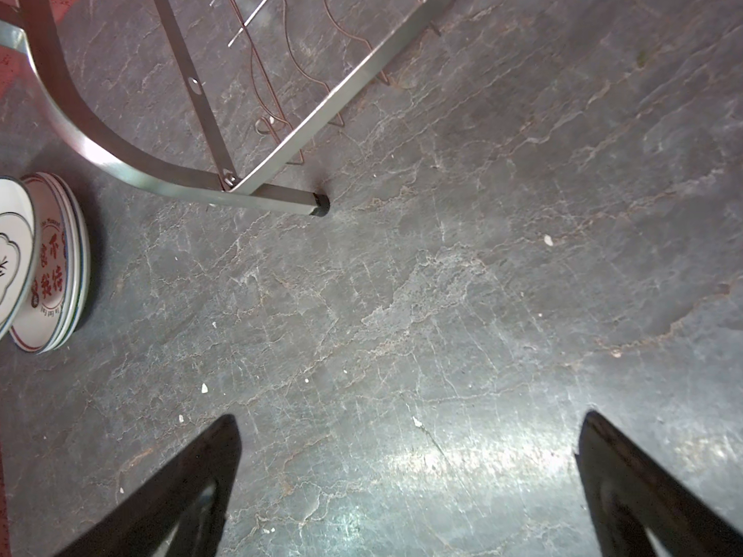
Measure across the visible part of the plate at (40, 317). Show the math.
Physical span ≈ 18.7 cm
Opposite edges: (36, 351), (48, 184)
Span in pixels = sqrt((48 - 36)^2 + (351 - 184)^2) = 167 px
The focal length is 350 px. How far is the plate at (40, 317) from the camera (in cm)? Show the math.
Distance from the camera = focal length * physical span / span in pixels = 350 * 18.7 / 167 = 39.2 cm
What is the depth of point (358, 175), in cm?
25.4
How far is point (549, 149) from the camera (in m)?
0.20
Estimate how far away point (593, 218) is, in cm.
18.8
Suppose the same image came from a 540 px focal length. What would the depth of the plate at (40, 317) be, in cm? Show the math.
Distance from the camera = focal length * physical span / span in pixels = 540 * 18.7 / 167 = 60.5 cm
